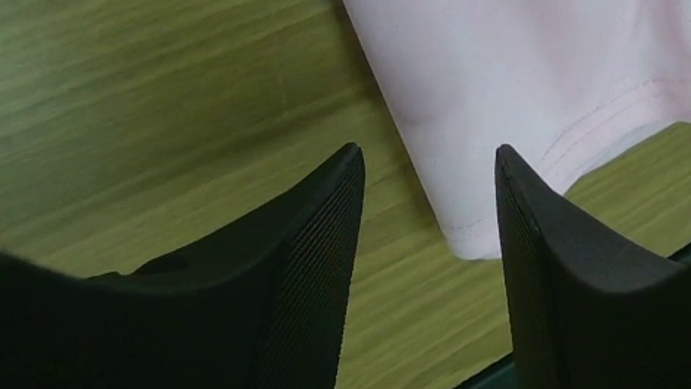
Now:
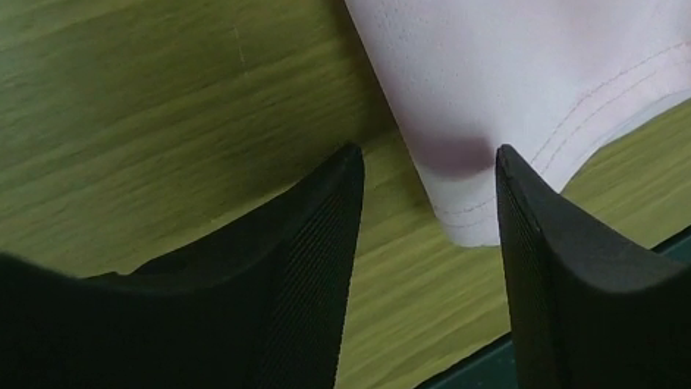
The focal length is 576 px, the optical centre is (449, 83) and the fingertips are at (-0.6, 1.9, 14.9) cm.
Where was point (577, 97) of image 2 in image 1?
[560, 129]
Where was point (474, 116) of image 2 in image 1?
[471, 145]
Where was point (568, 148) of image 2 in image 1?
[555, 173]
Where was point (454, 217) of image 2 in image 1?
[458, 232]
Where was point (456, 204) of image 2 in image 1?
[461, 220]
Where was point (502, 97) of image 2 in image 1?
[496, 128]
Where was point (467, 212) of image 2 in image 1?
[470, 226]
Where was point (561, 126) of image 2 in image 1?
[547, 154]
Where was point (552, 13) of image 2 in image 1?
[532, 59]
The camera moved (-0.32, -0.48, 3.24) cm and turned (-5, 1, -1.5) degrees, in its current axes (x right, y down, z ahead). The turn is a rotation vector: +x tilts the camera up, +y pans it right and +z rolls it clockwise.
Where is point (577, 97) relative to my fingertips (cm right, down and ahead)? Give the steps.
In image 1: (560, 129)
Lens distortion: small
With the camera's turn undone = (560, 129) rotated by (5, -1, 1.5) degrees = (549, 81)
Disparity in x = 549 - 577 = -28 px
Pixels from centre = 549 - 449 = 100 px
Depth = (focal length * move right - pixels from centre * move ahead) / disparity = (576 * (-0.32) - 100 * 3.24) / (-28) = (-184.32 - 324) / (-28) = -508.32 / (-28) = 18.2 cm
Right of the camera = (x - centre x) * depth / focal length = (577 - 449) * 18.2 / 576 = 4.0 cm
Down from the camera = (y - centre y) * depth / focal length = (97 - 83) * 18.2 / 576 = 0.4 cm
Offset = (right, down, depth) - fingertips = (4.0, 0.4, 18.2) - (-0.6, 1.9, 14.9) = (4.6, -1.5, 3.3) cm
Would the fingertips close on that exact spot? no
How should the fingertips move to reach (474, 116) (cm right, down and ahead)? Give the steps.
In image 1: (471, 145)
Lens distortion: small
With the camera's turn undone = (471, 145) rotated by (5, -1, 1.5) degrees = (460, 95)
Disparity in y = 95 - 116 = -21 px
Pixels from centre = 95 - 83 = 12 px
Depth = (focal length * move down - pixels from centre * move ahead) / disparity = (576 * (-0.48) - 12 * 3.24) / (-21) = (-276.48 - 38.88) / (-21) = -315.36 / (-21) = 15.0 cm
Right of the camera = (x - centre x) * depth / focal length = (474 - 449) * 15.0 / 576 = 0.7 cm
Down from the camera = (y - centre y) * depth / focal length = (116 - 83) * 15.0 / 576 = 0.9 cm
Offset = (right, down, depth) - fingertips = (0.7, 0.9, 15.0) - (-0.6, 1.9, 14.9) = (1.3, -1.0, 0.1) cm
Would the fingertips close on that exact spot? maybe
